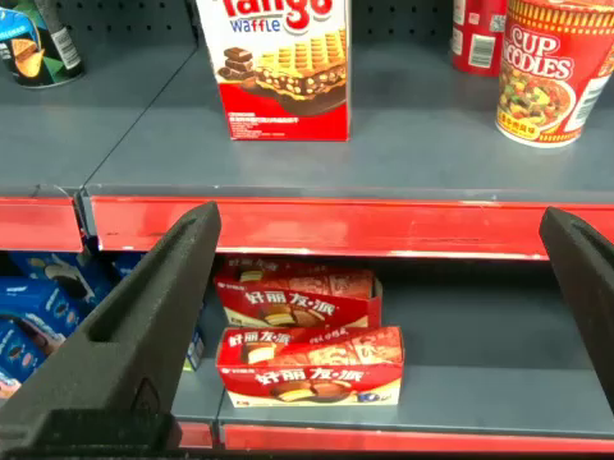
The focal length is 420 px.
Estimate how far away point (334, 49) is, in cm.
30.1
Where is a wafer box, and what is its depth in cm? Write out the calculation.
Position in the image: (276, 40)
Endpoints: (212, 70), (349, 70)
Apparent size = 349 - 212 = 137 px
Actual size ~ 10.2 cm
Depth = focal length * actual size / apparent size = 420 * 10.2 / 137 = 31.3 cm
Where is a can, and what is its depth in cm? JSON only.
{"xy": [27, 32], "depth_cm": 39.6}
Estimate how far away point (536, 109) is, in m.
0.309
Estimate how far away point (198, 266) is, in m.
0.107
